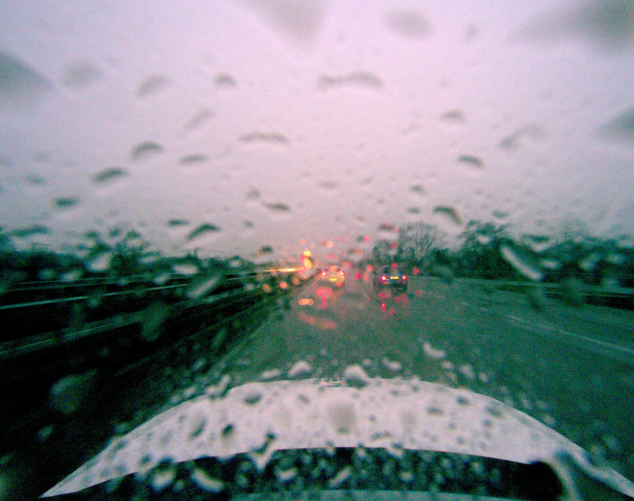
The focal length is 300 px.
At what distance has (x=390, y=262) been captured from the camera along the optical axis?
652 inches

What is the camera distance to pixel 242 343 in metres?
6.21

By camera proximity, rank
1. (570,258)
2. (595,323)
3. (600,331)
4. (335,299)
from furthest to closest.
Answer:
(570,258) → (335,299) → (595,323) → (600,331)

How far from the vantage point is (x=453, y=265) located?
40.9m

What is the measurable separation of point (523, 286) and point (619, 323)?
10808mm

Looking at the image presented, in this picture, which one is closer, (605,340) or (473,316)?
(605,340)

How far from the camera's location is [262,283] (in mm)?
14087

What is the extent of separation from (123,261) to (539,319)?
58.5m

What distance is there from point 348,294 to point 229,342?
15.2 metres

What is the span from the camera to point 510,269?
31.7 meters

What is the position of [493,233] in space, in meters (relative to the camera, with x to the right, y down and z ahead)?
(20.99, -1.95, 34.89)

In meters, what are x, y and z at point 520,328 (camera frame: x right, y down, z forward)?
(4.71, 1.78, 6.68)

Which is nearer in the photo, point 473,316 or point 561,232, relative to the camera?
point 473,316

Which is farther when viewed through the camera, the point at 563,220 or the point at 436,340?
the point at 563,220

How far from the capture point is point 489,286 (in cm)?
1834

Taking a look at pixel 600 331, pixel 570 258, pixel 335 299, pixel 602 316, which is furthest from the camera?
pixel 570 258

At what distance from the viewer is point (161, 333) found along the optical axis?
19.6 ft

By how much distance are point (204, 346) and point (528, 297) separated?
13568mm

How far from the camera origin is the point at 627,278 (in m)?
20.9

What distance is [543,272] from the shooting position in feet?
81.4

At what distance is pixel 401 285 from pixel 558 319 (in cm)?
890

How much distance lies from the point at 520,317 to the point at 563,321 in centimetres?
94

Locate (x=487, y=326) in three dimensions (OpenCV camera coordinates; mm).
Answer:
(4015, 1774, 6840)
